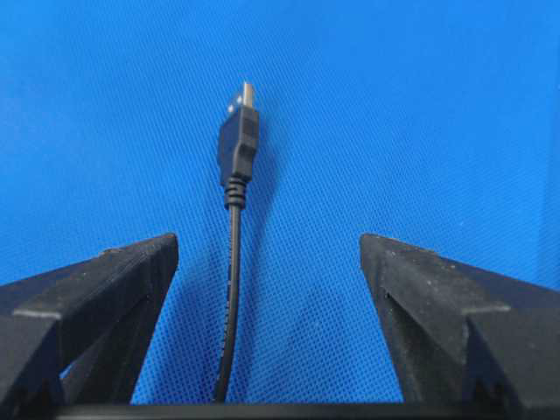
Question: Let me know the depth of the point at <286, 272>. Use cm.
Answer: 17.8cm

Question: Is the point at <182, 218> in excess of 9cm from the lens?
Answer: Yes

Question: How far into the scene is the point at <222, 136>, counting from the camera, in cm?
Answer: 19.4cm

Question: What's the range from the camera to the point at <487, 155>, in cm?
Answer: 21.0cm

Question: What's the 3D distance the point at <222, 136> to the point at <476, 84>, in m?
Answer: 0.106m

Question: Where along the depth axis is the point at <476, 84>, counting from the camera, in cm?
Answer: 22.7cm

